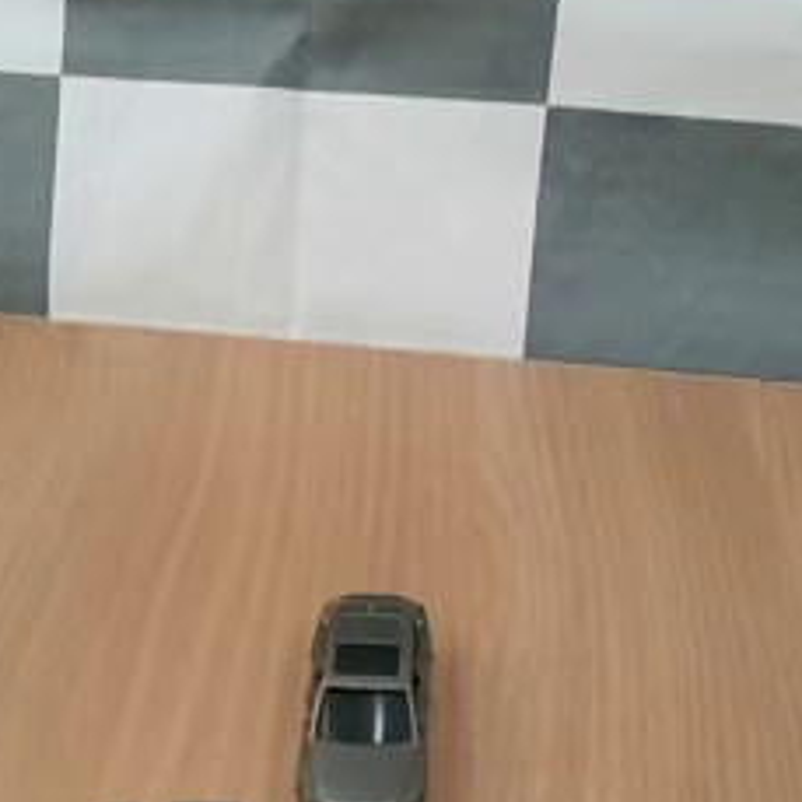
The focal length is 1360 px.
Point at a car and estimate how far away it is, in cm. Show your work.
Location: (362, 768)
Edge pixels: (305, 716), (428, 725)
Size in the image = sqrt((428 - 305)**2 + (725 - 716)**2) = 123 px
Physical size ~ 2.5 cm
Depth = focal length * physical size / size in the image = 1360 * 2.5 / 123 = 27.6 cm
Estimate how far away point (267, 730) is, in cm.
30.1
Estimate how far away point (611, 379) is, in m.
0.432
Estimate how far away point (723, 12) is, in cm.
39.8
